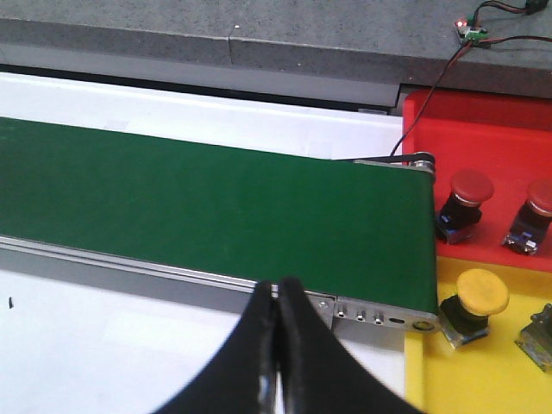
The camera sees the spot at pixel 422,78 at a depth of 52 cm.
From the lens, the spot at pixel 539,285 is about 39 cm away.
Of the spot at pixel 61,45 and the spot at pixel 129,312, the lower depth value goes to the spot at pixel 129,312.
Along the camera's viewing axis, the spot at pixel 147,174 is 42 cm out.
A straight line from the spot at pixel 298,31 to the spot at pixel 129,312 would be 39 cm long.
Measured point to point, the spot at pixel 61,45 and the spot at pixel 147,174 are 31 cm apart.
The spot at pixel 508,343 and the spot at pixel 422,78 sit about 31 cm from each other.
